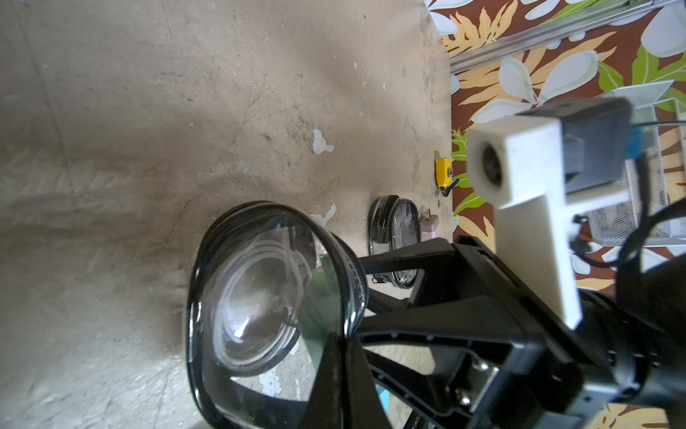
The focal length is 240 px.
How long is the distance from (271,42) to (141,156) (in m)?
0.119

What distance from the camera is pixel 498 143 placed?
0.095 m

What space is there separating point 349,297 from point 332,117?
18.5 centimetres

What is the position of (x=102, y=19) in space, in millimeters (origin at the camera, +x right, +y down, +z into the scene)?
(-104, -79, 105)

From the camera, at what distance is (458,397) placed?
0.109m

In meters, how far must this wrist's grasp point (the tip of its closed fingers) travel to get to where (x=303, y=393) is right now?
0.143

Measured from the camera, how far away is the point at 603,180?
0.090 meters

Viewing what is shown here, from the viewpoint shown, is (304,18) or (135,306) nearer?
(135,306)

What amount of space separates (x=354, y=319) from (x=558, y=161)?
9.2 cm

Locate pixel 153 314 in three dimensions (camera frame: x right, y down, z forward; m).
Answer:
(-0.092, 0.047, 0.119)

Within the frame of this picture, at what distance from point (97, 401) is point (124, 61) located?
0.141 m

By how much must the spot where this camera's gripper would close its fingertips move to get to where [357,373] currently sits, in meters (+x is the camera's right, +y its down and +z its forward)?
(0.005, -0.005, -0.023)

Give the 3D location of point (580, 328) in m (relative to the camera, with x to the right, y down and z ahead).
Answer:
(0.116, 0.053, 0.116)

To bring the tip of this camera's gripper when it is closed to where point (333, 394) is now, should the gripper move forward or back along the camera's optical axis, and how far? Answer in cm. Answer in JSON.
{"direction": "back", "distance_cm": 3.1}

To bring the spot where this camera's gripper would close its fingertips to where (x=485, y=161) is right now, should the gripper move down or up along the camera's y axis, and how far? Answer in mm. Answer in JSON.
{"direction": "up", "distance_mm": 72}

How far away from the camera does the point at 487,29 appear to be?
58.3 cm

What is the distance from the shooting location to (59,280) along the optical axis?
9.4 cm

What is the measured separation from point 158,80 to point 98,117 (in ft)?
0.106

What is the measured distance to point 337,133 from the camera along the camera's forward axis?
0.789 feet

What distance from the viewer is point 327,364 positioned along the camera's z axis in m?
0.076

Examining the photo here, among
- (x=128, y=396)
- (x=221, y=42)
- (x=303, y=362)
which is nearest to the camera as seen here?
(x=128, y=396)

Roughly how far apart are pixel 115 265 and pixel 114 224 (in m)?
0.017

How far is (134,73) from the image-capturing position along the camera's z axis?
0.113 m

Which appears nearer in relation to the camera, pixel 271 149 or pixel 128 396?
pixel 128 396

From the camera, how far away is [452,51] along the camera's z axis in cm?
66.0

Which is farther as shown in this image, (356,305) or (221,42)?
(221,42)

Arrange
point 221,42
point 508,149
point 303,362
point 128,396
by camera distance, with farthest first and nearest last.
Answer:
1. point 303,362
2. point 221,42
3. point 128,396
4. point 508,149
